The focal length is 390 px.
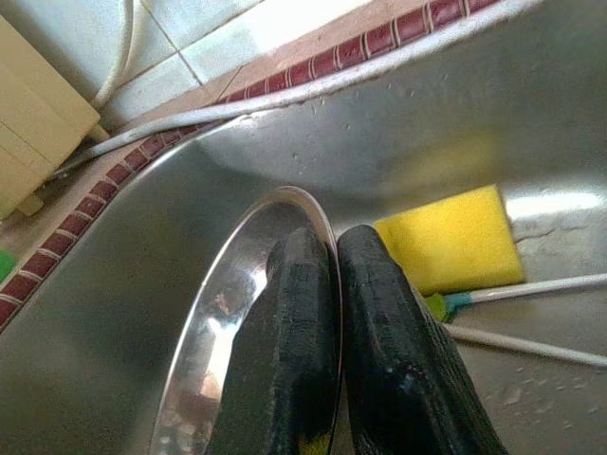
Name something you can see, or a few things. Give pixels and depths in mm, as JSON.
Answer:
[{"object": "yellow sponge", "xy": [450, 242], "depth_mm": 260}]

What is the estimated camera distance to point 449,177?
261 mm

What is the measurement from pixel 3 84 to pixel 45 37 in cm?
8.3

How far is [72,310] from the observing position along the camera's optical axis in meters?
0.27

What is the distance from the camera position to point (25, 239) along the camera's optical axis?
1.022 ft

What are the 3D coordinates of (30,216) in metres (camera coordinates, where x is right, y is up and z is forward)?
(-0.253, 0.006, 0.354)

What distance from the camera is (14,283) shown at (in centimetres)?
25.6

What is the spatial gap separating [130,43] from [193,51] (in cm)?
6.1

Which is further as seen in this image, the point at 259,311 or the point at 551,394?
the point at 551,394

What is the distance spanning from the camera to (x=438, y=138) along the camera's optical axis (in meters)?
0.24

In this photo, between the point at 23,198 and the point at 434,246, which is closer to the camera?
the point at 434,246

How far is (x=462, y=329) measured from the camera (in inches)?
9.33

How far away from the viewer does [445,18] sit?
202 mm

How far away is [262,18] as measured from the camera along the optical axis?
308 millimetres

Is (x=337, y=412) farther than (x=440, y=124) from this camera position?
No

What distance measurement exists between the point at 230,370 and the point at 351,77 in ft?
0.64

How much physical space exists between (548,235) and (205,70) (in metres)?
0.31

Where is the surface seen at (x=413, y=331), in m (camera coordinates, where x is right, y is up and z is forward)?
(0.017, -0.017, 0.060)
